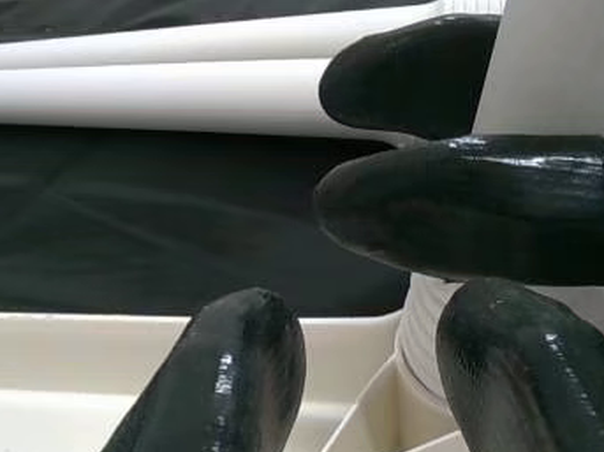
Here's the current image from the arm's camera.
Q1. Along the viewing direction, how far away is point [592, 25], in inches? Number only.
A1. 4.6

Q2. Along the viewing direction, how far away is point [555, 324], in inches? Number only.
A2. 3.0

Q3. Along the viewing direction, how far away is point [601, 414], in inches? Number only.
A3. 2.5

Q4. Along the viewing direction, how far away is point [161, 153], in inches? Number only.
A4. 13.7

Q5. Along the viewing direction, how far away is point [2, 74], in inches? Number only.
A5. 15.4

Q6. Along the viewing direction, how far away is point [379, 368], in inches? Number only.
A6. 7.6

